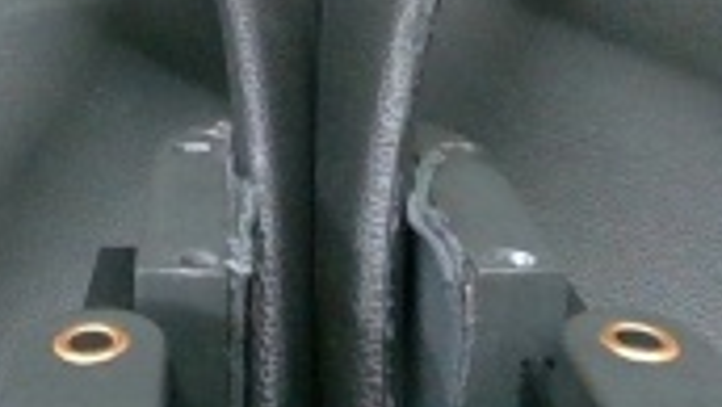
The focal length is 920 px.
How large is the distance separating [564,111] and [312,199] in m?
0.062

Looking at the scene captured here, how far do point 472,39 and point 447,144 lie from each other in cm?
5.9

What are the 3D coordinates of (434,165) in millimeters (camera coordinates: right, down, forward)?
(7, -4, 94)

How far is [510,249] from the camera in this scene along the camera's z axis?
0.079 meters

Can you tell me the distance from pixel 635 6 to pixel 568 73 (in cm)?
2.1

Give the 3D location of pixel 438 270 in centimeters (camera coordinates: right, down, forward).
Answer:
(0.6, 0.6, 8.2)

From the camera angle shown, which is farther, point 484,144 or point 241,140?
point 484,144

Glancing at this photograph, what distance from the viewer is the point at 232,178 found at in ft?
0.298

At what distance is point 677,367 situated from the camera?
0.238 feet

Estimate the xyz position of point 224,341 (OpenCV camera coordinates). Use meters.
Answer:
(-0.012, 0.012, 0.077)

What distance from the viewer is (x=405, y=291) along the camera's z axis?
88 millimetres

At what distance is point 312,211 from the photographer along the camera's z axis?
0.094m

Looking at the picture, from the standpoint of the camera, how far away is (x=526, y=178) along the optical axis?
0.133 metres

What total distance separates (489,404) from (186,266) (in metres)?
0.028

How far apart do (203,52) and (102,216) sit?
0.116 ft

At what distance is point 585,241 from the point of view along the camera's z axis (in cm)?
12.5

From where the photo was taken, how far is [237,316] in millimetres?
78

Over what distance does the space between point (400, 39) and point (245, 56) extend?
0.054 feet

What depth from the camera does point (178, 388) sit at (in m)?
0.076
